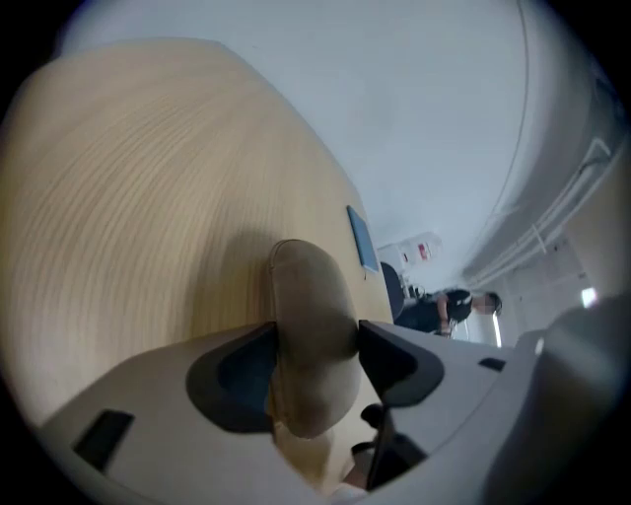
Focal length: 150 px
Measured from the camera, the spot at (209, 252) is 10.6 cm away.
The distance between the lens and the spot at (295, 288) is 9.1 cm.
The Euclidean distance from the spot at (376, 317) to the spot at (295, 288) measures 37.3 cm.
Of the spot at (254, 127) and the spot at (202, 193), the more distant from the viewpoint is the spot at (254, 127).
